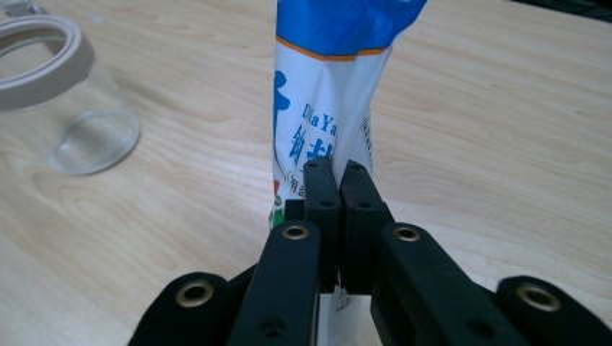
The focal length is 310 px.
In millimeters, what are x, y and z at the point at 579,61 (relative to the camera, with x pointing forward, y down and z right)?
(325, -117, 286)

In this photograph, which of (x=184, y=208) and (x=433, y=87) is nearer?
(x=184, y=208)

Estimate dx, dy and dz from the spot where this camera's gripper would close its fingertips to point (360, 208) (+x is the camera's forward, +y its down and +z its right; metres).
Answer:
(-0.033, 0.002, 0.005)

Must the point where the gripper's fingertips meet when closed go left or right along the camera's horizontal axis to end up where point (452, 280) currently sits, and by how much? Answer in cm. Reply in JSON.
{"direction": "right", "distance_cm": 1.9}

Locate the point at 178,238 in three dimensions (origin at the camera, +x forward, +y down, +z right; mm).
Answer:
(224, 47, -91)

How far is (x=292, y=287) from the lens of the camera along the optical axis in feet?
0.18

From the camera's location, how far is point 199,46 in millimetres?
349

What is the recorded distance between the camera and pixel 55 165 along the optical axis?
9.71 inches

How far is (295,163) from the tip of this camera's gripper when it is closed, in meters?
0.02

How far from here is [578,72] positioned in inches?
12.40

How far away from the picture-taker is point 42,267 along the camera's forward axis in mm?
214

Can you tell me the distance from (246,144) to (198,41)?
166 mm

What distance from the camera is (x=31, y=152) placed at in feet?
0.89

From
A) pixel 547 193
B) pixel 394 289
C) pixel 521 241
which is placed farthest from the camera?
pixel 547 193

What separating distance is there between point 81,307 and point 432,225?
24.2cm

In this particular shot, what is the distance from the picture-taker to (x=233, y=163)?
0.26 m

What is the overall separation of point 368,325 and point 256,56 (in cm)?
27.8

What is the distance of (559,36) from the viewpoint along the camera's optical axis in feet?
1.15

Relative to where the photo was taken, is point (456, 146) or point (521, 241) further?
point (456, 146)

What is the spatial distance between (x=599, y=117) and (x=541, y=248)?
159mm

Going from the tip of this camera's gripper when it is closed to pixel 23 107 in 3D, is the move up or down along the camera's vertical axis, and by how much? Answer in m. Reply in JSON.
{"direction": "up", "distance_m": 0.047}

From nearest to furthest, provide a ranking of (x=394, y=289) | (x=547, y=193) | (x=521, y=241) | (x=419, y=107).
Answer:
(x=394, y=289) < (x=521, y=241) < (x=547, y=193) < (x=419, y=107)

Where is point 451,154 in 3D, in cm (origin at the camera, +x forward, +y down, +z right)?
(26.2, -1.5, 12.2)

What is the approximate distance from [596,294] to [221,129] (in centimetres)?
29.7

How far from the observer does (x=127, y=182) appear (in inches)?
9.90

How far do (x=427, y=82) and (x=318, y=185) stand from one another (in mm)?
266

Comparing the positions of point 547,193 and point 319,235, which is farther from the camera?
point 547,193
